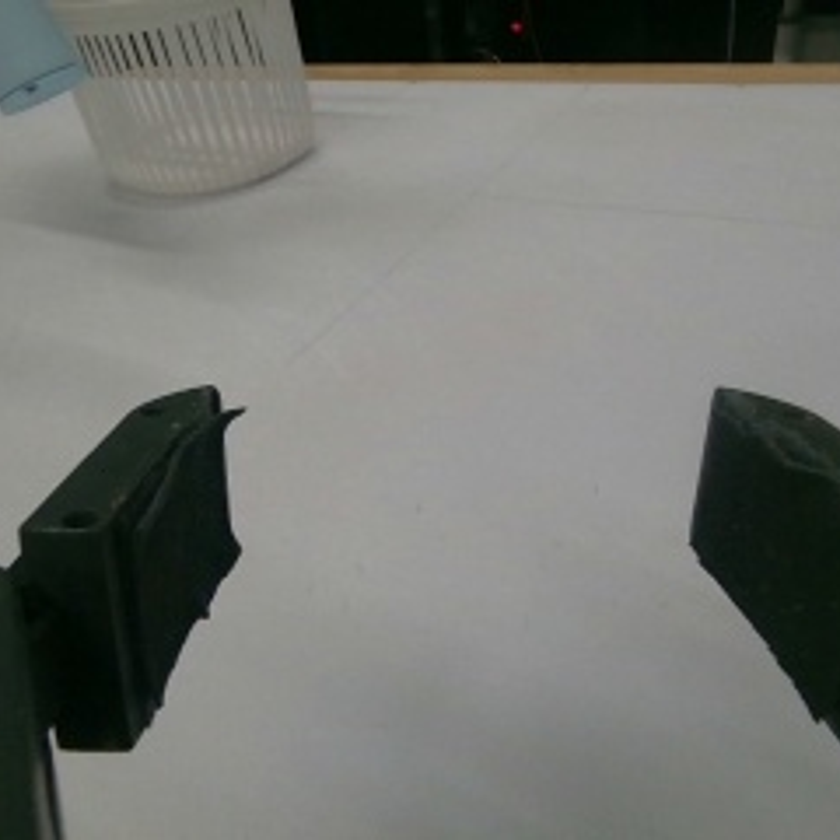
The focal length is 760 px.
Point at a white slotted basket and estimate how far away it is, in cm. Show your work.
Pixel: (187, 96)
Edge pixels: (75, 98), (309, 98)
Apparent size = 309 - 75 = 234 px
Physical size ≈ 11.9 cm
Depth = focal length · physical size / apparent size = 760 · 11.9 / 234 = 38.6 cm
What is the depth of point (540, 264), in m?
0.283
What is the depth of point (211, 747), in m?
0.156
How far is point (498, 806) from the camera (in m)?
0.139
